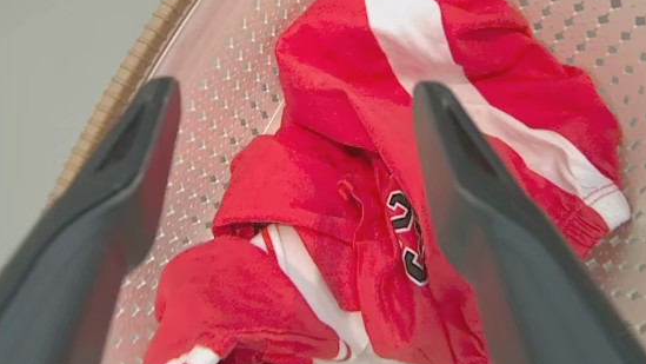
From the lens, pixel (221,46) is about 28 cm away.
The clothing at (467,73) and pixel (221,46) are 14 cm apart.
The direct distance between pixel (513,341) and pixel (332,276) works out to 21 cm.
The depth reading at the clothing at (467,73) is 32 cm.
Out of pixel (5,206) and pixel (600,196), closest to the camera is pixel (600,196).
